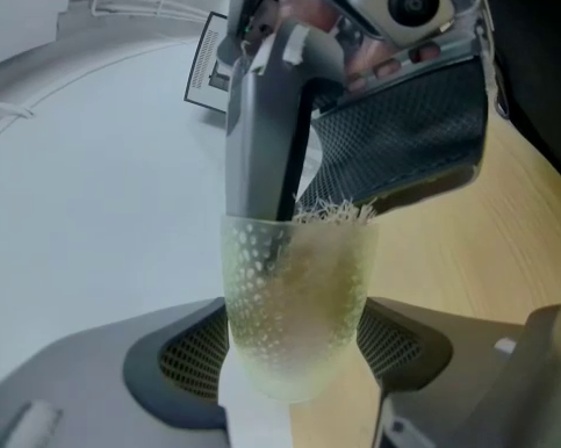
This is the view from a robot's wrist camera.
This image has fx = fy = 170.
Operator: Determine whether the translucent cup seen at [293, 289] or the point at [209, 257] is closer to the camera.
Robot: translucent cup seen at [293, 289]
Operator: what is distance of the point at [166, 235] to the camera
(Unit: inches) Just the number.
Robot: 18.0
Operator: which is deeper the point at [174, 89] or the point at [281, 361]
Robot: point at [174, 89]
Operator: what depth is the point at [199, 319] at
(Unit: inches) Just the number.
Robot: 2.6
